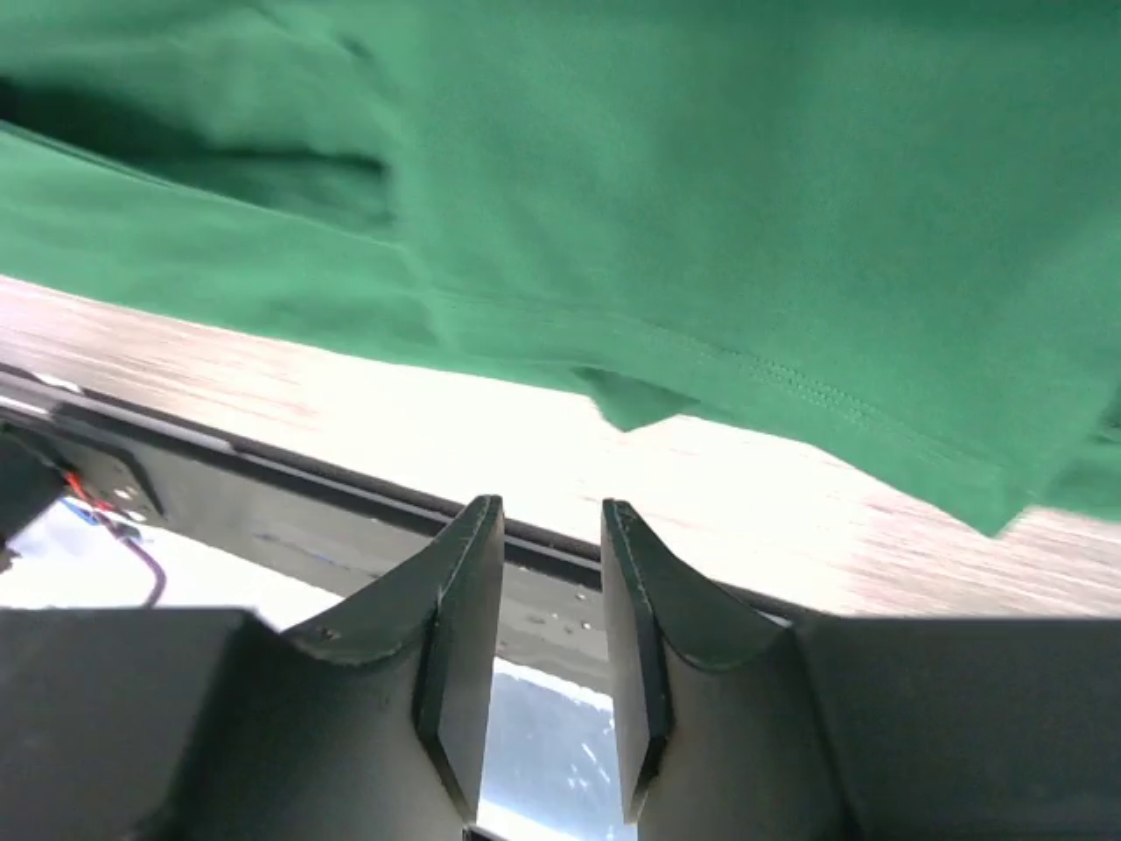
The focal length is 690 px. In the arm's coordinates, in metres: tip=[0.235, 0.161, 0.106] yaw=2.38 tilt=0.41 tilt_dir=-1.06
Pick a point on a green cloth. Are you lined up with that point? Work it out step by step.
Green cloth: at (824, 223)
Spot straight below the gripper: (649, 326)
Offset right in the picture ~ 0.038 m
Offset up in the picture ~ 0.044 m
Picture right, in the arm's axes = (cos(yaw), sin(yaw)) = (cos(2.38), sin(2.38)) = (-0.724, 0.690)
Picture up, in the arm's axes = (-sin(yaw), cos(yaw)) = (-0.690, -0.724)
Move = offset right * picture right + offset up * picture up = 0.038 * (-0.724, 0.690) + 0.044 * (-0.690, -0.724) = (-0.058, -0.006) m
Target = tip + move = (0.235, 0.161) + (-0.058, -0.006) = (0.177, 0.155) m
Length of the move = sqrt((-0.058)**2 + (-0.006)**2) = 0.058 m
Lined up (within 0.02 m)? 0.058 >= 0.02, so no
